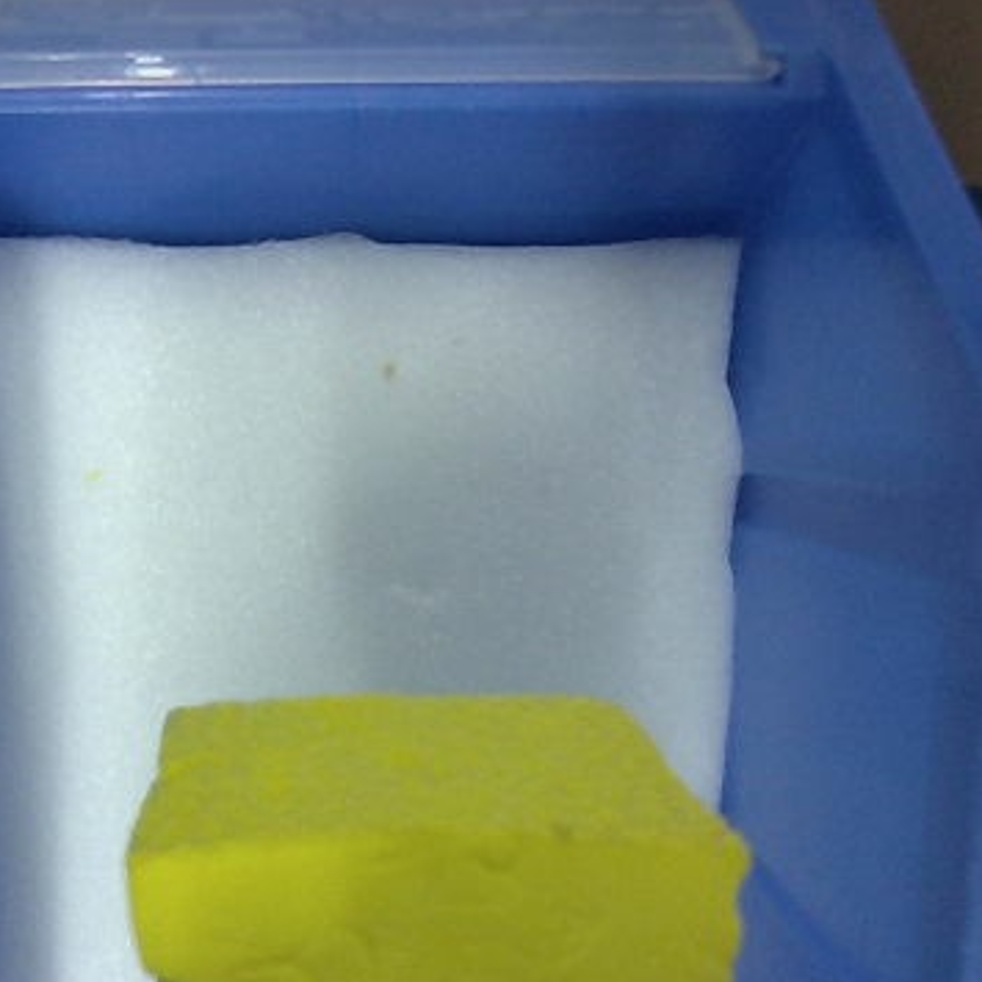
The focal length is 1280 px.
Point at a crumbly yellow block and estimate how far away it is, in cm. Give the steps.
Location: (441, 922)
Endpoints: (142, 954), (734, 954)
Size in pixels = 734 − 142 = 592 px
True size ≈ 5.7 cm
Distance from the camera = focal length × true size ÷ size in pixels = 1280 × 5.7 ÷ 592 = 12.3 cm
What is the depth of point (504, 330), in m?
0.29
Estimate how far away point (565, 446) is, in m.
0.29
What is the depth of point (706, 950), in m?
0.12
